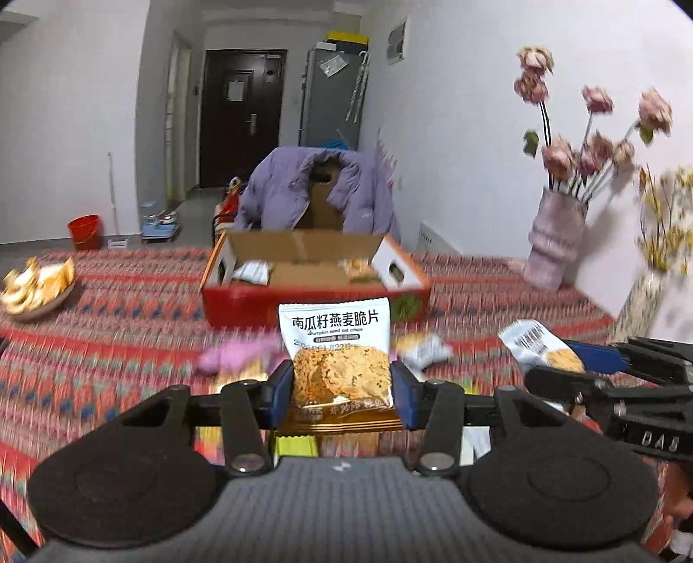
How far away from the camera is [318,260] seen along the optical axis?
654 mm

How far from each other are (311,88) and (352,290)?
110.27 inches

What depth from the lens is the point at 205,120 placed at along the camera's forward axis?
3.884m

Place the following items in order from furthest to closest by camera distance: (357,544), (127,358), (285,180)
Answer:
(285,180) → (127,358) → (357,544)

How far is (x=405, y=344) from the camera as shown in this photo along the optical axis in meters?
0.425

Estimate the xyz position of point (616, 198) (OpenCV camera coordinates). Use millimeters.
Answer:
(655, -217, 552)

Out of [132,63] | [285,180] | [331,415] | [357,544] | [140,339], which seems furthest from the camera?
[132,63]

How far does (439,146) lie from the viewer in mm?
1447

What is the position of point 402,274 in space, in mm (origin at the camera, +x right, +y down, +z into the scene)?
(100, -24, 556)

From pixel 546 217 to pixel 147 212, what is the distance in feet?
9.836

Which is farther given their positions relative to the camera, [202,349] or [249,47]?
[249,47]

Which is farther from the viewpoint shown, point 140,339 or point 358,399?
point 140,339

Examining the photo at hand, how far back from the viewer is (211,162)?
4.203m

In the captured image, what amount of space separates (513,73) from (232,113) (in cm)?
417.7

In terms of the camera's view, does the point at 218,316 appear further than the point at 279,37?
No

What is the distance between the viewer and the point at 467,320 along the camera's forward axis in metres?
0.526

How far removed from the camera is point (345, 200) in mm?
1244

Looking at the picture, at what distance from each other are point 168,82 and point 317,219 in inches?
112.06

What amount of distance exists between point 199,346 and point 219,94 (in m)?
4.670

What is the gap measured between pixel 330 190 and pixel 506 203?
67.7cm

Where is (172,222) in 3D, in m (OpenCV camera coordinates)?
(-1.573, -0.607, 2.616)

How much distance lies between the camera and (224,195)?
407.8 cm

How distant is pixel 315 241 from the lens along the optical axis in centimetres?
63.8
